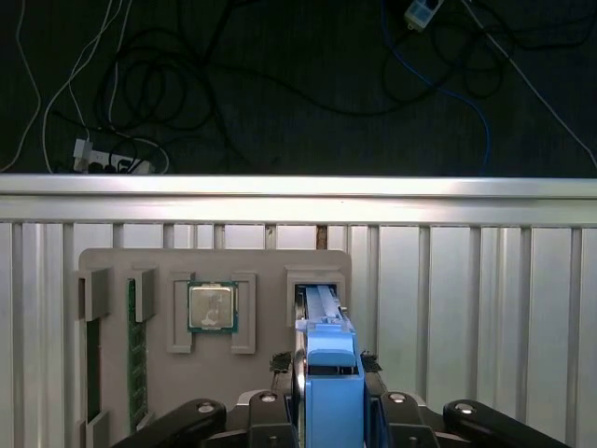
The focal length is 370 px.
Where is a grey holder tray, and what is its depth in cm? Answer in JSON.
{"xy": [215, 264], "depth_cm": 27.7}
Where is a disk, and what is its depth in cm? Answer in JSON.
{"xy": [328, 359], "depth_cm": 13.4}
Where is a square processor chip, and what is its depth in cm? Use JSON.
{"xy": [212, 308], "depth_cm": 26.6}
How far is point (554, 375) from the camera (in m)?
0.286
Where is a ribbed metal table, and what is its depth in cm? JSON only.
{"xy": [466, 308], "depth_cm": 28.6}
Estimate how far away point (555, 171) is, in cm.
109.0
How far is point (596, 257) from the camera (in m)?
0.284
